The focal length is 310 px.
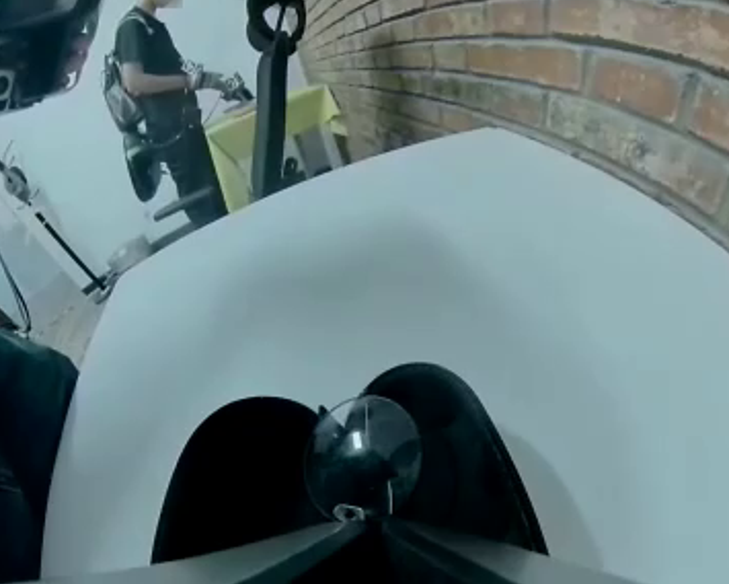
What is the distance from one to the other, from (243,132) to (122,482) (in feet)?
5.209

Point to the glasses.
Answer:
[364, 455]

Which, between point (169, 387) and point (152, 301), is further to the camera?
point (152, 301)

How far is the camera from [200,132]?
5.352 ft

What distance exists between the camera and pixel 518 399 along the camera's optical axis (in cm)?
14.2

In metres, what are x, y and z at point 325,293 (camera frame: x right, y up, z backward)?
(-0.030, 0.000, -0.241)

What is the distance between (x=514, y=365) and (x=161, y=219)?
1.272 meters

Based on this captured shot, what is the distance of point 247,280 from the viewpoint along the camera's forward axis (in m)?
0.283

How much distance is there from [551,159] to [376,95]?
77.1 cm

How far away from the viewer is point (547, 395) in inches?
5.47

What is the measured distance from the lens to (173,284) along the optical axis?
322mm

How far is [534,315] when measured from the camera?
7.04 inches

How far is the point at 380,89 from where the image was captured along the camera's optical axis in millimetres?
886

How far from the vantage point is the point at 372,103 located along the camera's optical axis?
99.8 centimetres

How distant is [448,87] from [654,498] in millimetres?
662

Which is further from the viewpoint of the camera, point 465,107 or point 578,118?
point 465,107

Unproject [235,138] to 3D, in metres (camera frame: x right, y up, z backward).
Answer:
(-0.598, 0.738, -1.411)

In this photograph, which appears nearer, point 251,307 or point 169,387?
point 169,387
